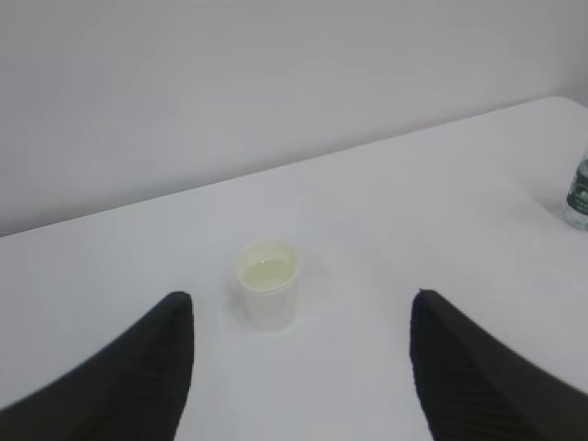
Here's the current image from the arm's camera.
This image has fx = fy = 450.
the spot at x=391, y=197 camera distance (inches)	27
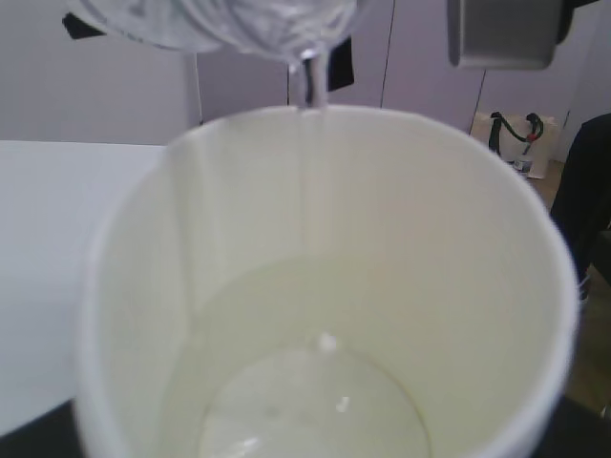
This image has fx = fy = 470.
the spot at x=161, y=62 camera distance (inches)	58
